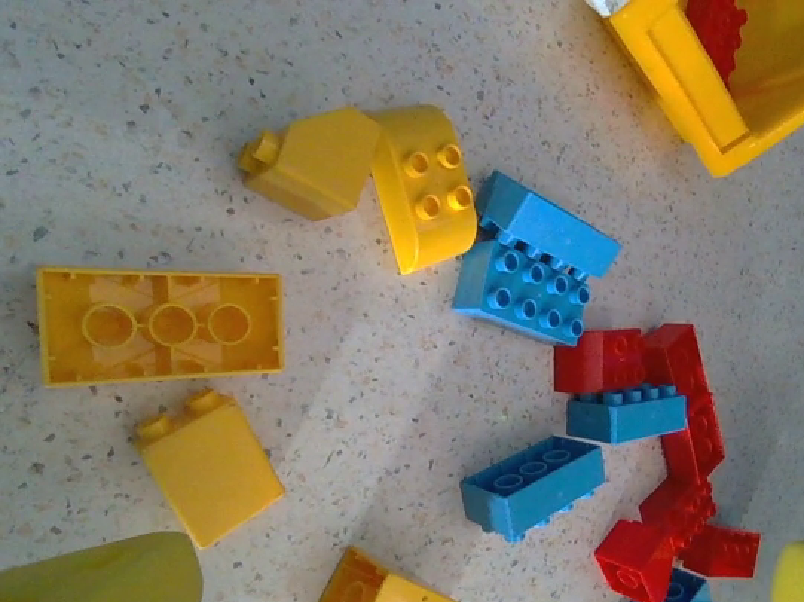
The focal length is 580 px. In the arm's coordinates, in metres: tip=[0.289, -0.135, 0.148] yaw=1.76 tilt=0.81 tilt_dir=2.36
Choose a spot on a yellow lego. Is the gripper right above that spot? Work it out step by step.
Yellow lego: at (213, 471)
Spot straight below the gripper: (237, 447)
Error right in the picture ≈ -0.007 m
Error up in the picture ≈ -0.007 m
Picture right, in the arm's axes = (cos(yaw), sin(yaw)) = (cos(1.76), sin(1.76)) = (-0.188, 0.982)
Picture up, in the arm's axes = (-sin(yaw), cos(yaw)) = (-0.982, -0.188)
Move = error right × picture right + error up × picture up = -0.007 × (-0.188, 0.982) + (-0.007) × (-0.982, -0.188) = (0.008, -0.006) m
Goal = tip + move = (0.289, -0.135) + (0.008, -0.006) = (0.297, -0.141) m
Length of the move = √(0.008² + (-0.006)²) = 0.010 m
Lined up (within 0.02 m)? 0.010 < 0.02, so yes
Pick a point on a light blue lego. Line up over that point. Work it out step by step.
Light blue lego: at (513, 497)
Spot straight below the gripper: (237, 447)
Error right in the picture ≈ 0.107 m
Error up in the picture ≈ -0.033 m
Picture right, in the arm's axes = (cos(yaw), sin(yaw)) = (cos(1.76), sin(1.76)) = (-0.188, 0.982)
Picture up, in the arm's axes = (-sin(yaw), cos(yaw)) = (-0.982, -0.188)
Move = error right × picture right + error up × picture up = 0.107 × (-0.188, 0.982) + (-0.033) × (-0.982, -0.188) = (0.012, 0.111) m
Goal = tip + move = (0.289, -0.135) + (0.012, 0.111) = (0.301, -0.024) m
Length of the move = √(0.012² + 0.111²) = 0.112 m
Lined up before the move (within 0.02 m)? 0.112 ≥ 0.02, so no
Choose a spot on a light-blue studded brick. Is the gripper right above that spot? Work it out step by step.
Light-blue studded brick: at (510, 208)
Spot straight below the gripper: (237, 447)
Error right in the picture ≈ 0.106 m
Error up in the picture ≈ 0.088 m
Picture right, in the arm's axes = (cos(yaw), sin(yaw)) = (cos(1.76), sin(1.76)) = (-0.188, 0.982)
Picture up, in the arm's axes = (-sin(yaw), cos(yaw)) = (-0.982, -0.188)
Move = error right × picture right + error up × picture up = 0.106 × (-0.188, 0.982) + 0.088 × (-0.982, -0.188) = (-0.106, 0.088) m
Goal = tip + move = (0.289, -0.135) + (-0.106, 0.088) = (0.183, -0.047) m
Length of the move = √((-0.106)² + 0.088²) = 0.138 m
Lined up (within 0.02 m)? 0.138 ≥ 0.02, so no
